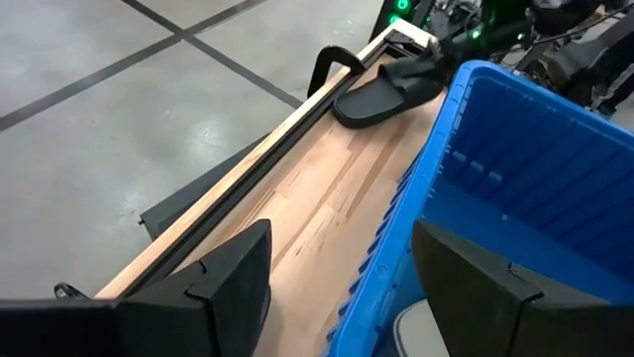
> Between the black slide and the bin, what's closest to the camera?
bin
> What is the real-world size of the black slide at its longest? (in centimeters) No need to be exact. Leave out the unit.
19
